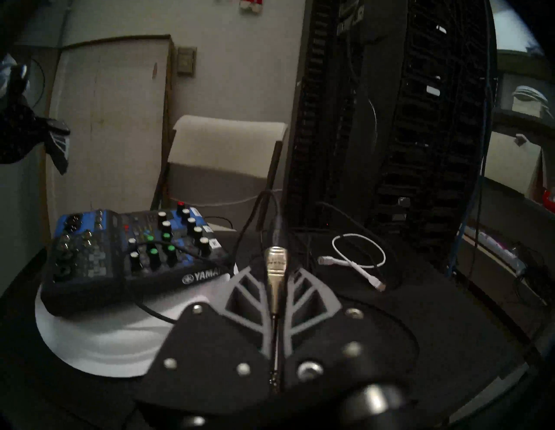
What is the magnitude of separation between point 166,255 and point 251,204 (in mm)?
1016

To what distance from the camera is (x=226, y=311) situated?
7.6cm

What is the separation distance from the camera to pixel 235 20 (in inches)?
33.56

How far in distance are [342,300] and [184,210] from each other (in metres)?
0.243

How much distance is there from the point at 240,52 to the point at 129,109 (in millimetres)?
570

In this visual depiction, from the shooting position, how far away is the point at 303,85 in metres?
0.912

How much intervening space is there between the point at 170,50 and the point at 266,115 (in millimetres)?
527

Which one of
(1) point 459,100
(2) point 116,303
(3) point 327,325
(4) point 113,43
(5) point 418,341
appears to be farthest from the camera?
(4) point 113,43

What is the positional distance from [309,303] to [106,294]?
191 mm

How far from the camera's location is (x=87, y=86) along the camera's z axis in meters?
0.745

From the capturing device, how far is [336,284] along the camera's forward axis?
28.8 cm

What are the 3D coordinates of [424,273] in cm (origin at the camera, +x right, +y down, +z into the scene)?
(25.5, 10.8, 32.8)

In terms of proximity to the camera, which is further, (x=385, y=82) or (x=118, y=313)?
(x=385, y=82)

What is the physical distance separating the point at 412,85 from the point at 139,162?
0.990 metres

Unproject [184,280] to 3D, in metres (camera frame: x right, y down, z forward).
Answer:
(-0.094, 0.073, 0.213)

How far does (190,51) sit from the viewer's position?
87.3cm

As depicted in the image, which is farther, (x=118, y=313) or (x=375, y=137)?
(x=375, y=137)

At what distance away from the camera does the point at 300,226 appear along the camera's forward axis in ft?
3.916

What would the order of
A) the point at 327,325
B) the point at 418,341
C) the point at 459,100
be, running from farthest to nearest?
1. the point at 459,100
2. the point at 418,341
3. the point at 327,325

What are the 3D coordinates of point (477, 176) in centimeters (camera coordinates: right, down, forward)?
(50.1, -8.4, 43.7)

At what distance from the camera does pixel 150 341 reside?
170mm

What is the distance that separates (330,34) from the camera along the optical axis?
81.7 centimetres
